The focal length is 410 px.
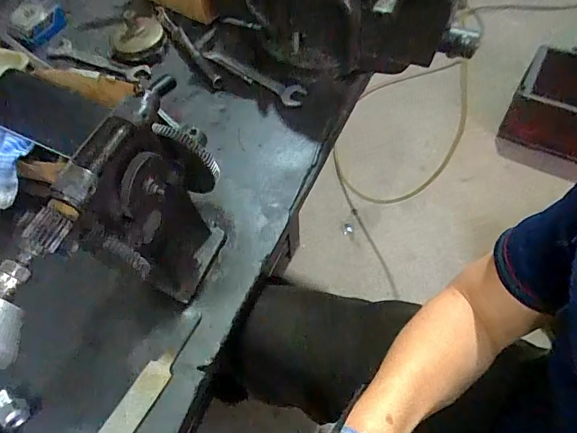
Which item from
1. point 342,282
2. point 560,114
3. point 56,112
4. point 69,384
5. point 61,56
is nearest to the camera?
point 69,384

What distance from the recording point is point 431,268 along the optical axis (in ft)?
3.394

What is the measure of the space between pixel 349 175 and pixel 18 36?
2.659ft

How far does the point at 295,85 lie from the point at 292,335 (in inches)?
12.23

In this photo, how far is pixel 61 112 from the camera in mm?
480

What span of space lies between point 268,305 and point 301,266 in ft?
2.015

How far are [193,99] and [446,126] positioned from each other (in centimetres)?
96.4

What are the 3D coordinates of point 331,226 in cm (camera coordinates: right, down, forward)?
(11.3, 2.6, 111.1)

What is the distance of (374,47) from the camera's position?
20.36 inches

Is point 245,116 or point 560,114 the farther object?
point 560,114

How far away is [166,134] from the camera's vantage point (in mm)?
315

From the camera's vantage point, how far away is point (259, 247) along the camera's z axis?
16.61 inches

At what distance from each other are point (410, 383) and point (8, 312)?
0.976 feet

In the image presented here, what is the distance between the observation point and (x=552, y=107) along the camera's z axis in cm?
116.3

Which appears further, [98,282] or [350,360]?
[350,360]

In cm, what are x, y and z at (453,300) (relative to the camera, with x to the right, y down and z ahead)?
(15.5, 8.0, 39.7)

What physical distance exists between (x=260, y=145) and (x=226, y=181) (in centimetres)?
6.7

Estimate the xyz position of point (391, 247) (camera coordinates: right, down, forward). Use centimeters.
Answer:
(26.6, 7.9, 107.5)

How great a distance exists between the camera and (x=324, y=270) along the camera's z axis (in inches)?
40.98

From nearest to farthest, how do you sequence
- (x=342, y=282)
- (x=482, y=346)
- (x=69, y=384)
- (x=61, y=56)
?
(x=69, y=384) → (x=482, y=346) → (x=61, y=56) → (x=342, y=282)

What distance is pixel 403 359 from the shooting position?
36.5 cm

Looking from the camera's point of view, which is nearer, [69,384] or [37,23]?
[69,384]

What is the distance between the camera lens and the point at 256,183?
46.0 centimetres
